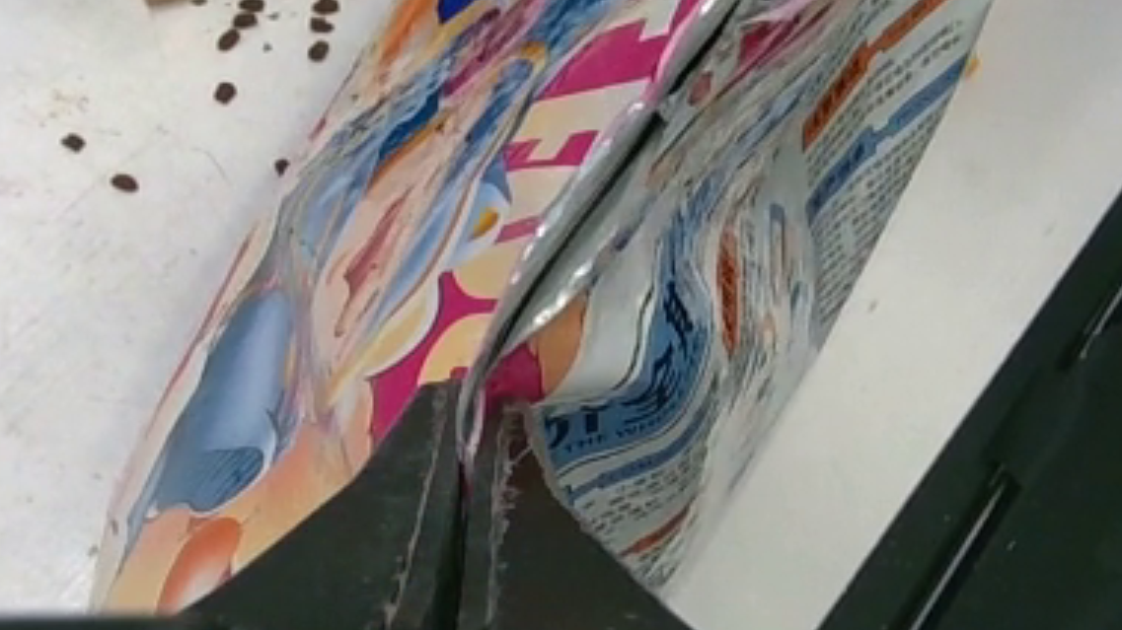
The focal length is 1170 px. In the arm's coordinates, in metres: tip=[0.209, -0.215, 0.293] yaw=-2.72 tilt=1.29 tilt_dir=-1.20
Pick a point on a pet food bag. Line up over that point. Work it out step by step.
Pet food bag: at (596, 184)
Where the gripper would land: (476, 419)
Offset right in the picture ≈ 0.012 m
Offset up in the picture ≈ 0.027 m
Picture right, in the arm's axes = (cos(yaw), sin(yaw)) = (cos(-2.72), sin(-2.72)) = (-0.912, -0.409)
Picture up, in the arm's axes = (-sin(yaw), cos(yaw)) = (0.409, -0.912)
Move = offset right × picture right + offset up × picture up = 0.012 × (-0.912, -0.409) + 0.027 × (0.409, -0.912) = (0.000, -0.030) m
New position = tip + move = (0.209, -0.215) + (0.000, -0.030) = (0.209, -0.245) m
Length of the move = √(0.000² + (-0.030)²) = 0.030 m
Already lined up (within 0.02 m)? 0.030 ≥ 0.02, so no
